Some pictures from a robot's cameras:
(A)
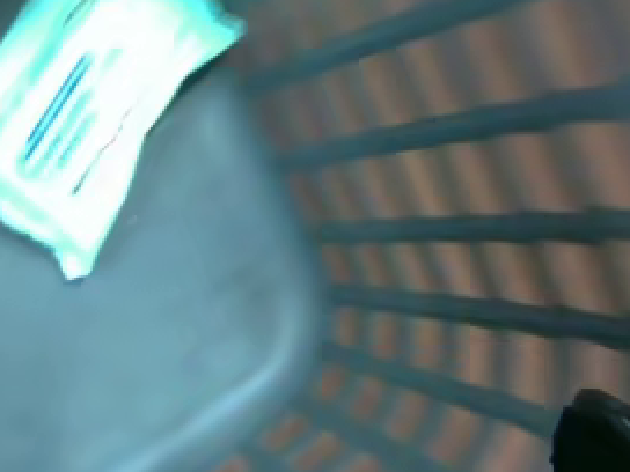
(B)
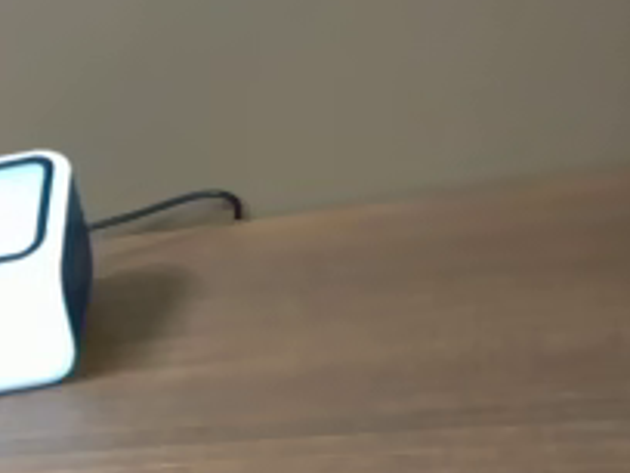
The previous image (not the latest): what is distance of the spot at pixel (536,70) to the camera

approximately 205 millimetres

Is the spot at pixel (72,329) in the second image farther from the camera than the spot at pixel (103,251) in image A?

yes

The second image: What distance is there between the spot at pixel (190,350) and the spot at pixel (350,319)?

approximately 85 millimetres

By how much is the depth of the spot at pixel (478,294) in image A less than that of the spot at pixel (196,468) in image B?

160 millimetres

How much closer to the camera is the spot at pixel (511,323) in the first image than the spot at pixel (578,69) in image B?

343 millimetres

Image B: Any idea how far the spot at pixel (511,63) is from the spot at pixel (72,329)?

approximately 298 millimetres

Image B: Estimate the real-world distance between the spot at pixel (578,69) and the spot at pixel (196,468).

approximately 333 millimetres

